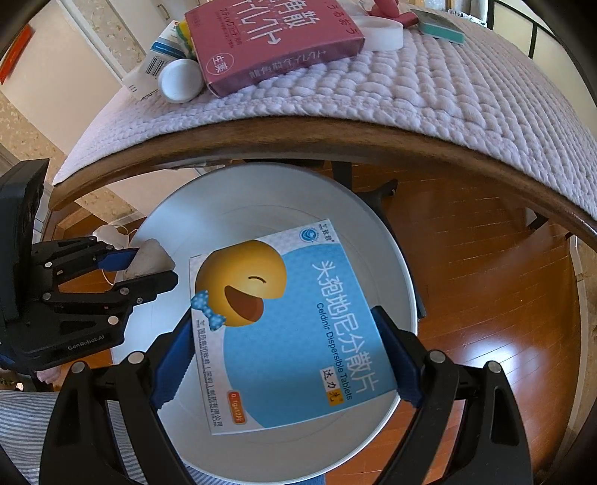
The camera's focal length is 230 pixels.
### Could you estimate how far pixel column 305, row 325 is from the camera?
roughly 3.5 inches

### So is pixel column 199, row 93 further from the camera than 2 inches, would you say?
yes

### How far does the camera sit from pixel column 479, row 272?
roughly 28.7 inches

### Is pixel column 171, row 95 in front of pixel column 357, row 175, as seen from the camera?
yes

